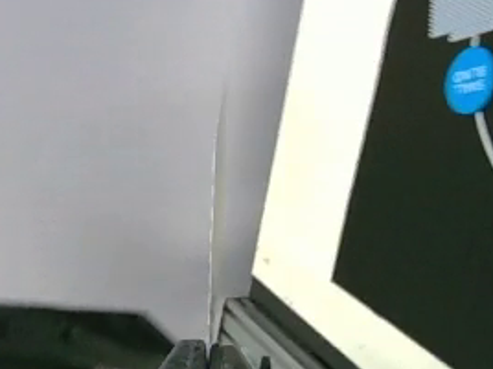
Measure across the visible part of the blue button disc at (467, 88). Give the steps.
Actual span ~ 5.0 cm
Opposite edges: (458, 113), (484, 48)
Span in pixels = sqrt((484 - 458)**2 + (113 - 48)**2) = 70 px
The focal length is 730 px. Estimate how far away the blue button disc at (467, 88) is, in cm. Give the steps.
Depth = focal length * actual span / span in pixels = 730 * 5.0 / 70 = 52.1 cm
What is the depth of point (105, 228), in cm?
83.7
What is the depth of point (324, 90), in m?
0.74
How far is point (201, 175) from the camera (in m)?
0.86
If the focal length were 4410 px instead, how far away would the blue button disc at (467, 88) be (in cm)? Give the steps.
Depth = focal length * actual span / span in pixels = 4410 * 5.0 / 70 = 315.0 cm
